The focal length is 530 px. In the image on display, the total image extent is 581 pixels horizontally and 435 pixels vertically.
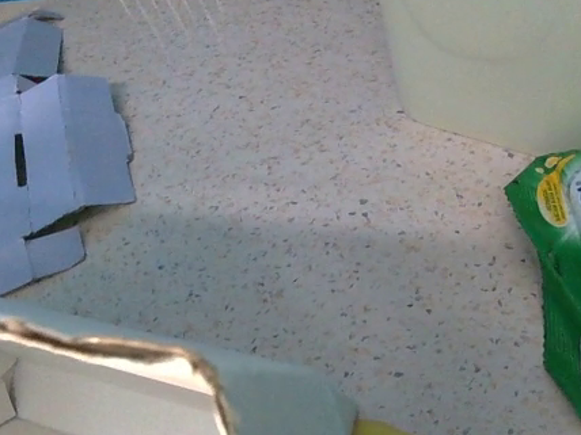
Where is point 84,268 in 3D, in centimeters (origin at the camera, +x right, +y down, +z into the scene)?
(-11.1, 2.8, 29.7)

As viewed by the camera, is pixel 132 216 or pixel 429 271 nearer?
pixel 429 271

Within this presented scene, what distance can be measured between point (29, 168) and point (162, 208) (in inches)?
3.78

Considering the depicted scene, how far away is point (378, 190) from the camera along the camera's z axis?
0.896 feet

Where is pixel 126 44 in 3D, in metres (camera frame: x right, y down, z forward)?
(-0.133, -0.141, 0.458)

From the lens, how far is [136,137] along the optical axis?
364 millimetres

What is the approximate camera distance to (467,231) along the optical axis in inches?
9.47

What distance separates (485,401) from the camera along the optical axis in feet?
0.619

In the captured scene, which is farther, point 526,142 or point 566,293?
point 526,142

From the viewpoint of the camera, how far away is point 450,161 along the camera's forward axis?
27.1 centimetres

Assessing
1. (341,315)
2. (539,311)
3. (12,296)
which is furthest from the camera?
(12,296)

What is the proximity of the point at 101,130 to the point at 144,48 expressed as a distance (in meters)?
0.117

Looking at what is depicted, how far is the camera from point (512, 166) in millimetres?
258

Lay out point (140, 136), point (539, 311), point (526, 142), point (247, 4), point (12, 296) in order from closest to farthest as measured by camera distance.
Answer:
1. point (539, 311)
2. point (526, 142)
3. point (12, 296)
4. point (140, 136)
5. point (247, 4)

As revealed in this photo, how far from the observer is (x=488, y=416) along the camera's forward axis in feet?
0.606

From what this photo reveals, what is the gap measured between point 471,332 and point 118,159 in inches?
9.45

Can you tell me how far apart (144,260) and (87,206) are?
68 mm

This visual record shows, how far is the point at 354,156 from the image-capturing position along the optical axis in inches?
11.59

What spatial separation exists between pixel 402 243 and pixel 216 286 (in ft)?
0.304

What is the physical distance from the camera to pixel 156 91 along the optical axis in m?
0.396

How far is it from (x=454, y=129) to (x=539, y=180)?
0.212 feet

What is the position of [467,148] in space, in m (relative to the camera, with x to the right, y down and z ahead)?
(0.093, -0.036, 0.274)

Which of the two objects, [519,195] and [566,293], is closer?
[566,293]
